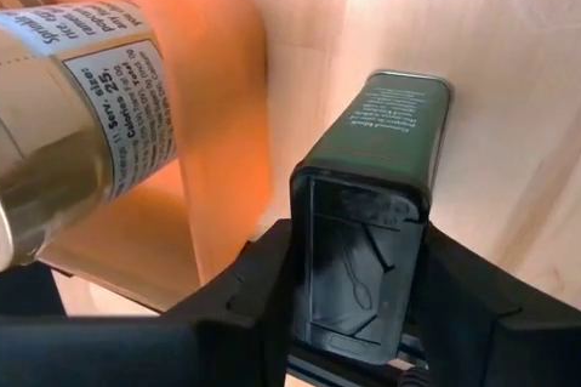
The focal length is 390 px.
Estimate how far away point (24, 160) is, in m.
0.082
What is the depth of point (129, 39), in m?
0.103
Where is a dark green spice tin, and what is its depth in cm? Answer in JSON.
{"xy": [363, 178], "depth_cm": 8.2}
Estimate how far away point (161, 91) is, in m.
0.109
